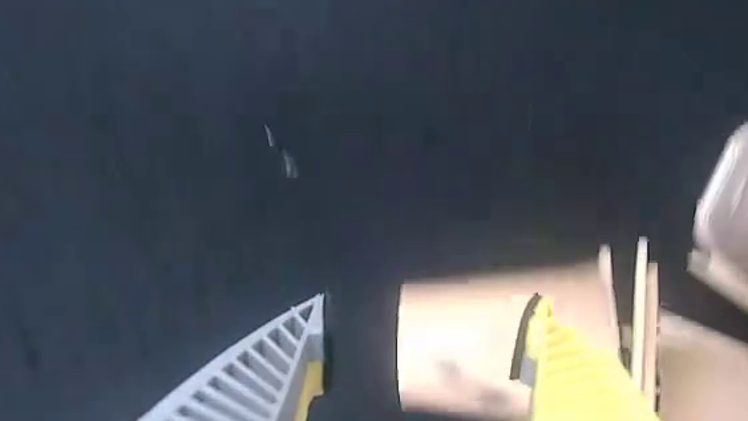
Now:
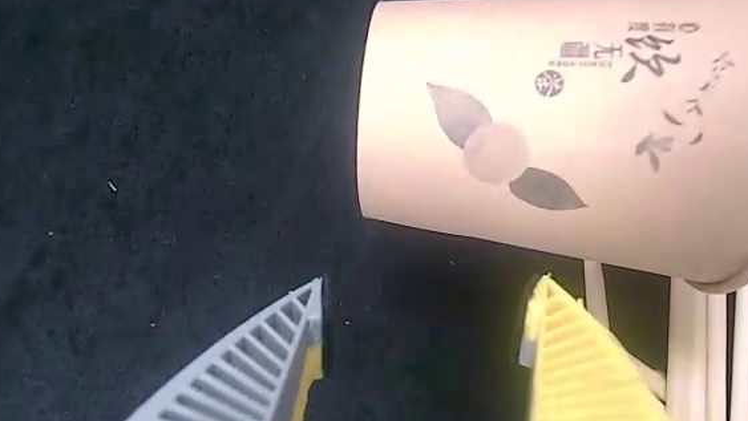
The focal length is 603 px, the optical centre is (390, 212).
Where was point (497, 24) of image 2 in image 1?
[479, 289]
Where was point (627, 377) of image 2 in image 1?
on the gripper
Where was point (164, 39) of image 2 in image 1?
[283, 260]
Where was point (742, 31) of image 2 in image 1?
[601, 295]
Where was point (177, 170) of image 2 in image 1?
hidden
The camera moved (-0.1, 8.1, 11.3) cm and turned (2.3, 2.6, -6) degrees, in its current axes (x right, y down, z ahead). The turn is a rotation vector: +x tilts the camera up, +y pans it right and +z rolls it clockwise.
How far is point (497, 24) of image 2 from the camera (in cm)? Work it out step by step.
Match in image 1: (479, 289)
Lens distortion: small
Corrected for the turn = (479, 289) rotated by (-2.3, -2.6, 6) degrees = (442, 321)
Disparity in y = 321 - 24 = 297 px
Pixels from centre = 321 - 212 = 109 px
Depth = (focal length * move down - pixels from centre * move ahead) / disparity = (603 * 8.1 - 109 * 11.3) / 297 = (4884.3 - 1231.7) / 297 = 3652.6 / 297 = 12.3 cm
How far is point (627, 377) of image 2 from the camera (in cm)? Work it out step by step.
Match in image 1: it moves with the camera, so can't triangulate
Depth by eye: about 10.0 cm
